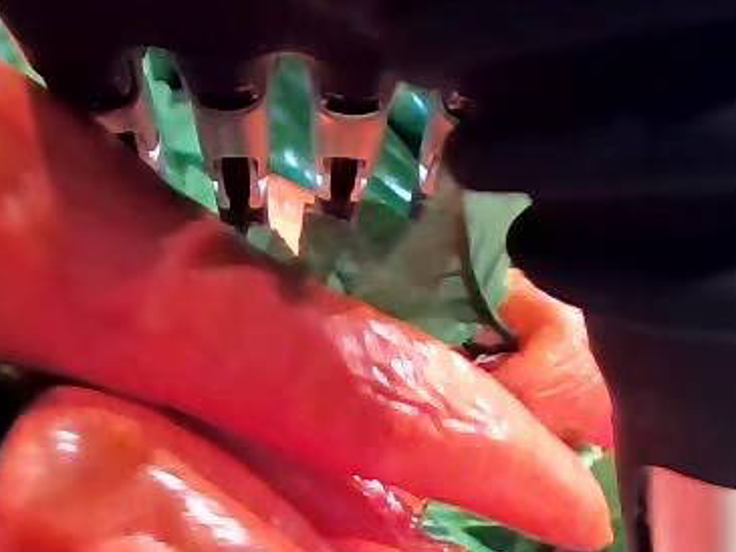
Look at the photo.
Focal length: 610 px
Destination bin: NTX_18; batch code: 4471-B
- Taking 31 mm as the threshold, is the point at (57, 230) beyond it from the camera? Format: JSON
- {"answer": true}
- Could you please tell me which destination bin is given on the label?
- The destination bin is NTX_18.
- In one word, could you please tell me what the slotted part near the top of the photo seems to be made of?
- Plastic
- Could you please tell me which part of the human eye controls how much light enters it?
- The iris
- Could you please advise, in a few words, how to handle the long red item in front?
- Grip it gently to avoid bruising
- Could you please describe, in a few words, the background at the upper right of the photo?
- A dark, shadowy area
